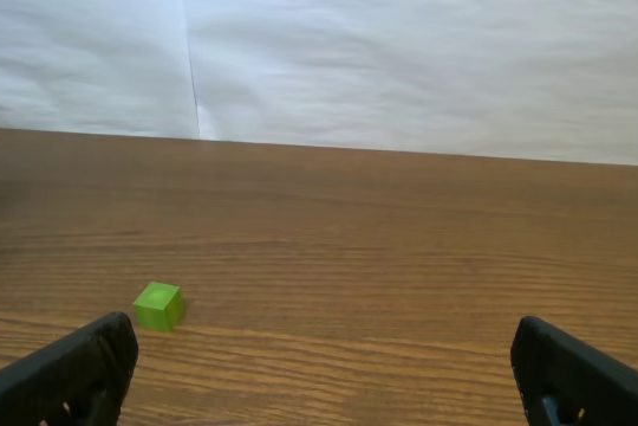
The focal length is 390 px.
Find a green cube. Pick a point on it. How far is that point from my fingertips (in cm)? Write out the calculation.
Where the fingertips would meet: at (325, 331), depth ~ 9.8 cm
Green cube: at (160, 305), depth ~ 29.7 cm
Ahead = object depth - fingertip depth = 29.7 - 9.8 = 19.9 cm
Right of the fingertips ~ -12.7 cm
Down from the fingertips ~ 4.0 cm
Total distance = sqrt(ahead**2 + right**2 + down**2) = sqrt(19.9**2 + (-12.7)**2 + 4.0**2) = 23.9 cm
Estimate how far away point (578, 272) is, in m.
0.393
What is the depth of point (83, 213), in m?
0.444
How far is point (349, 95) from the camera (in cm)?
58.5
